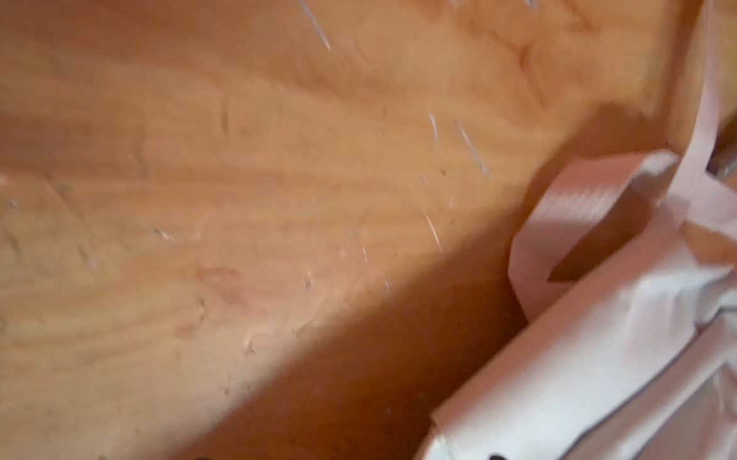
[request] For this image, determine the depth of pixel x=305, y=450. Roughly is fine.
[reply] Approximately 19 centimeters.
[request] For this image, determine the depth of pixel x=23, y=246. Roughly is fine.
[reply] Approximately 13 centimeters.
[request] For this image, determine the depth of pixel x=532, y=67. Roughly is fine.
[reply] Approximately 20 centimeters.
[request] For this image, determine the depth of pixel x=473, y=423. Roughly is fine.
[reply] Approximately 16 centimeters.
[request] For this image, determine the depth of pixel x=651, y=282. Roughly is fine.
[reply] Approximately 19 centimeters.
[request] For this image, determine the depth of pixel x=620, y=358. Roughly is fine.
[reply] Approximately 19 centimeters.
